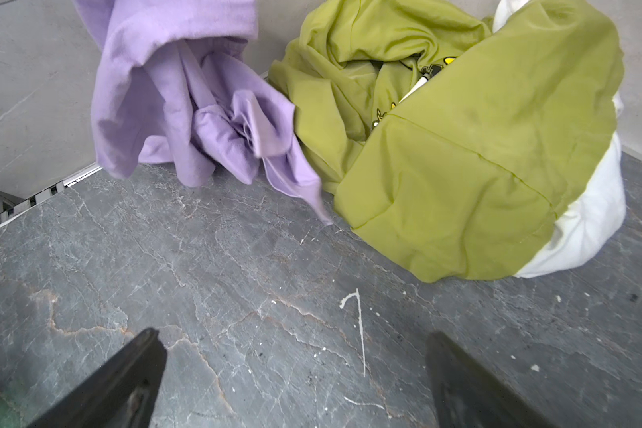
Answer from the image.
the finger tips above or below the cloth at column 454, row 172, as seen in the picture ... below
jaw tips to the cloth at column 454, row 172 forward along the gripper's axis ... 143 mm
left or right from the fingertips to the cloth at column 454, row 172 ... right
